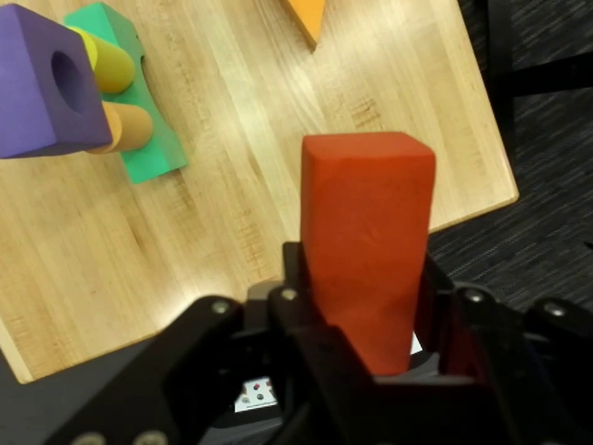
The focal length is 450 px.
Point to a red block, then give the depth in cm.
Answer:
(367, 235), 13.7 cm

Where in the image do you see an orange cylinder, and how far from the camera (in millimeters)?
[126, 127], 326 millimeters

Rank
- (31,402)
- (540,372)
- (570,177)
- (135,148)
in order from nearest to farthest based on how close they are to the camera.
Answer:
(540,372) → (135,148) → (570,177) → (31,402)

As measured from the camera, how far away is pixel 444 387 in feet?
0.31

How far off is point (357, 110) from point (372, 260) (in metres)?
0.34

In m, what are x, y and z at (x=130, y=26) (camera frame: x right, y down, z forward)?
(-0.161, -0.190, 0.432)

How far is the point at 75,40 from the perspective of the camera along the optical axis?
289 millimetres

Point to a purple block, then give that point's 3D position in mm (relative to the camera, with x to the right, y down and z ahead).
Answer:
[10, 86], at (-153, -73, 235)

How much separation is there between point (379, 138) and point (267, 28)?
1.128 ft

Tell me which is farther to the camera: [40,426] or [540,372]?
[40,426]

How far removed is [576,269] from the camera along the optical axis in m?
1.47

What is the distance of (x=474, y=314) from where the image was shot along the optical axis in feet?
0.39

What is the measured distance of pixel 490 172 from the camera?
47.1cm

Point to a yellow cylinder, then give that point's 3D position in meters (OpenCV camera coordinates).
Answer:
(110,65), at (-0.139, -0.118, 0.333)

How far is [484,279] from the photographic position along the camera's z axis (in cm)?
148.0

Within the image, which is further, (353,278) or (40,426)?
(40,426)

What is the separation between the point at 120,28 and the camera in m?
0.40

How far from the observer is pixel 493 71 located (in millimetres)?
1332

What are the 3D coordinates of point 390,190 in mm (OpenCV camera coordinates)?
(27, -9, 133)

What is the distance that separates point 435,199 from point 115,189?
1.107 feet

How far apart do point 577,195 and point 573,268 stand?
23.2 cm
